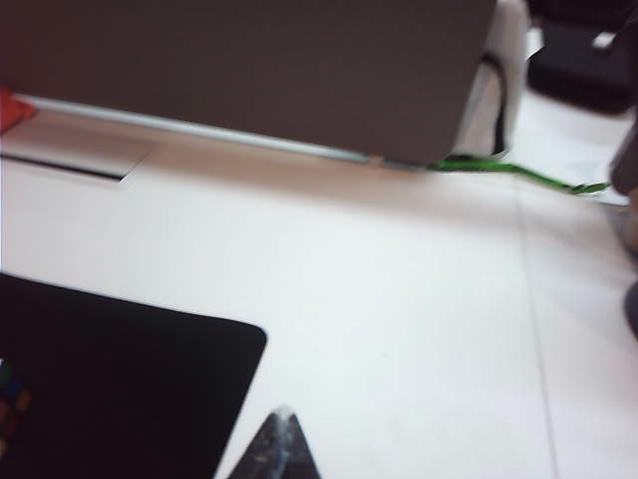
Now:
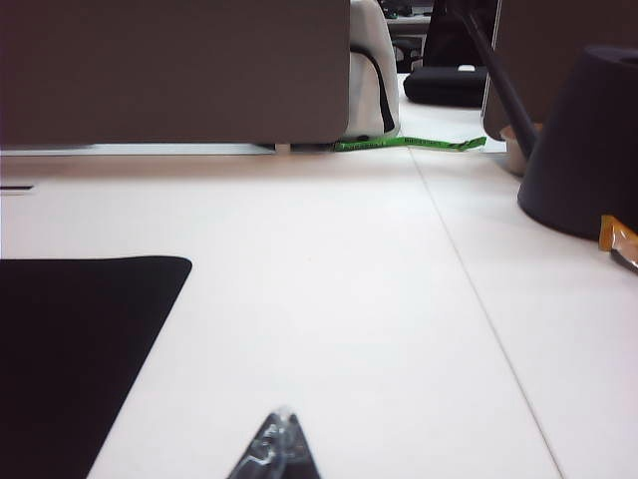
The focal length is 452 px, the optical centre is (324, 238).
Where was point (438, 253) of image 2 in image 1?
[520, 371]
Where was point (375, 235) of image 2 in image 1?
[456, 324]
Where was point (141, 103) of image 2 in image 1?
[235, 91]
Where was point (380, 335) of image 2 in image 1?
out of view
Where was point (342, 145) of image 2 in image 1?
[440, 163]
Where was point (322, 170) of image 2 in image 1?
[413, 200]
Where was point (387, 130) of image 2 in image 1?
[494, 153]
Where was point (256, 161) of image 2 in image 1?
[343, 170]
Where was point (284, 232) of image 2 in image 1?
[362, 298]
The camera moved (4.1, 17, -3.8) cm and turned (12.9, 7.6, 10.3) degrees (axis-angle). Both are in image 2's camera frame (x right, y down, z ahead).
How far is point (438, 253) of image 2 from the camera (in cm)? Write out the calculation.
In image 1: (520, 371)
Lens distortion: small
With the camera's turn undone = (520, 371) rotated by (-12.9, -7.6, -10.3) degrees = (496, 445)
Parallax in y = 445 - 253 = 192 px
Pixels from centre = 445 - 238 = 207 px
Depth = (focal length * move down - pixels from centre * move ahead) / parallax = (452 * 17 - 207 * (-3.8)) / 192 = (7684 - (-786.6)) / 192 = 8470.6 / 192 = 44.1 cm
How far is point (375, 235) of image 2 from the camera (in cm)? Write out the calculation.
In image 1: (456, 324)
Lens distortion: small
With the camera's turn undone = (456, 324) rotated by (-12.9, -7.6, -10.3) degrees = (422, 410)
Parallax in y = 410 - 235 = 175 px
Pixels from centre = 410 - 238 = 172 px
Depth = (focal length * move down - pixels from centre * move ahead) / parallax = (452 * 17 - 172 * (-3.8)) / 175 = (7684 - (-653.6)) / 175 = 8337.6 / 175 = 47.6 cm
